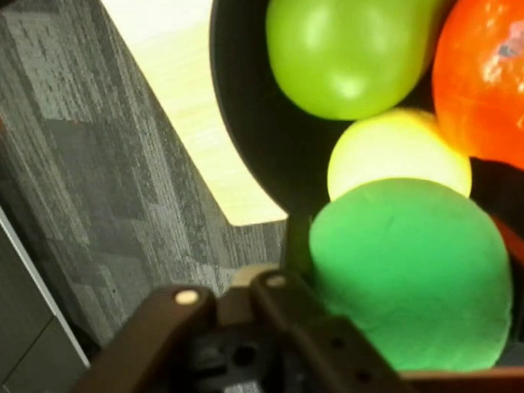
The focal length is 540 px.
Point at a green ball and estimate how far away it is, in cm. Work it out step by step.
Position in the image: (408, 249)
Edges: (314, 275), (509, 275)
Span in pixels = 509 - 314 = 195 px
Physical span ≈ 4.9 cm
Depth = focal length × physical span / span in pixels = 540 × 4.9 / 195 = 13.6 cm
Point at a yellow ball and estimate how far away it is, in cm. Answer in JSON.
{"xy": [391, 145], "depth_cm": 20.7}
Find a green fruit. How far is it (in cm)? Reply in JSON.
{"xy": [356, 18], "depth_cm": 18.2}
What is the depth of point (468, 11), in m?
0.169
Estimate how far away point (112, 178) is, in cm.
141.2
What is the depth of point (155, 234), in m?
1.501
